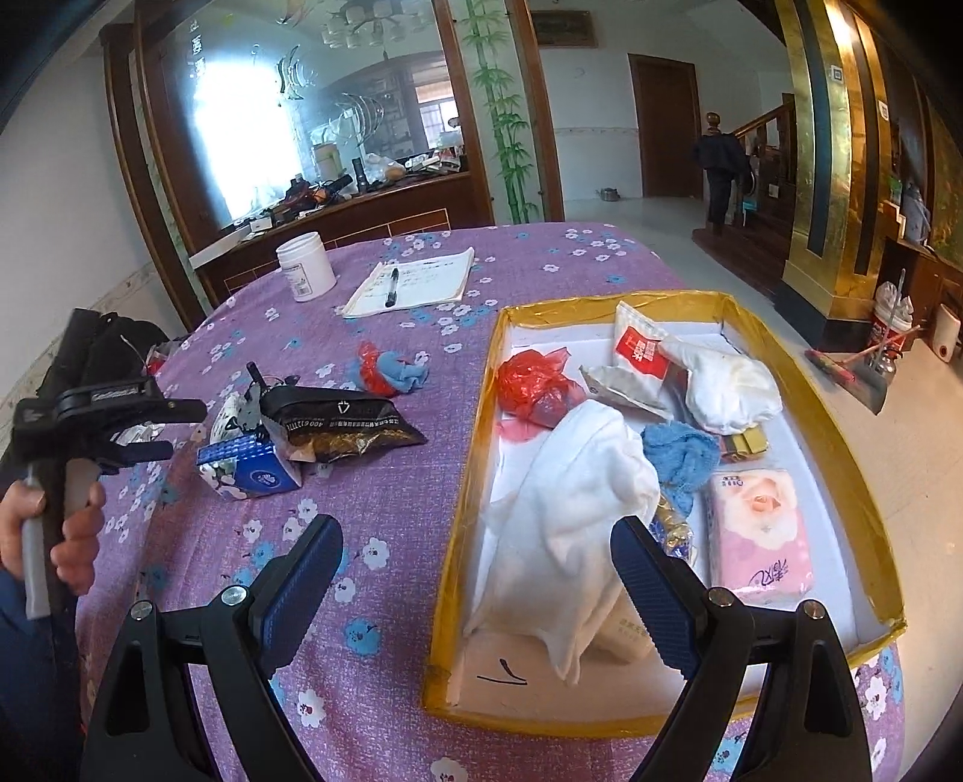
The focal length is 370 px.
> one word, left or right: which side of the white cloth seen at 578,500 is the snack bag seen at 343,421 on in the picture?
left
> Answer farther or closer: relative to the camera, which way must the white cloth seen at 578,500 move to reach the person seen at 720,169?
farther
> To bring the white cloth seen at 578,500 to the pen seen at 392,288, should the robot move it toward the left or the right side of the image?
left
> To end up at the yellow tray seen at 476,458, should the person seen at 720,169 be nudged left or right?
left
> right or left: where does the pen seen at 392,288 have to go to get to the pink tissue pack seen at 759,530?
right
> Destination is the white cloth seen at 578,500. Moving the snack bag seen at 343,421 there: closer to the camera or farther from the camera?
closer
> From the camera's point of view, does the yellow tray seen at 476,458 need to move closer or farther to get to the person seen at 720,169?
farther
